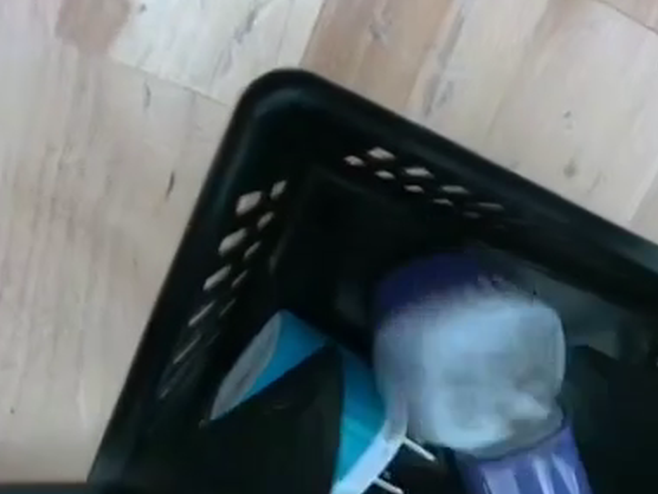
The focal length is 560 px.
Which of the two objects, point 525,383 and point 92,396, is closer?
point 525,383

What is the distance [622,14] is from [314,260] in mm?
93

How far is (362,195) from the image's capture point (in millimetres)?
133

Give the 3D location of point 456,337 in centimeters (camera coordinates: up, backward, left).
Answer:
(-1.9, -11.5, -2.7)

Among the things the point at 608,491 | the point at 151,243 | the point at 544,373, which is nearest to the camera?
the point at 608,491

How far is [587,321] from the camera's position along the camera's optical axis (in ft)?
0.474

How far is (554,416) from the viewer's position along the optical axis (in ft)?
0.377

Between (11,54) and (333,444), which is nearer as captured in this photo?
(333,444)

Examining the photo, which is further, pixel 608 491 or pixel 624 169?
pixel 624 169

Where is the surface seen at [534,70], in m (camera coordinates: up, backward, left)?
(0.041, -0.128, -0.048)

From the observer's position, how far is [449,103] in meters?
0.129

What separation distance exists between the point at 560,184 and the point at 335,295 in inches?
2.48

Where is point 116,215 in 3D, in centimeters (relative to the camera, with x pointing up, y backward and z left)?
(0.7, -13.3, 4.7)

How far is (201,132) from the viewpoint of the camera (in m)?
0.129

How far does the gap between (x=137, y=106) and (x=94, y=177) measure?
0.061 feet

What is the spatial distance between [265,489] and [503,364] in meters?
0.067

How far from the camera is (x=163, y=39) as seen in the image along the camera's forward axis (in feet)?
0.404

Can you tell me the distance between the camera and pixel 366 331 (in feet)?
0.471

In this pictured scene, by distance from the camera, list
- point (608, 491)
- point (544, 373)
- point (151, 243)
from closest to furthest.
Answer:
point (608, 491)
point (544, 373)
point (151, 243)

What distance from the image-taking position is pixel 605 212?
13.8 cm

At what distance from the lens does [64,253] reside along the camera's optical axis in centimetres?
13.5

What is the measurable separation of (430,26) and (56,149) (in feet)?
0.281

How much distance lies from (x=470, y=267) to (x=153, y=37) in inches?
3.32
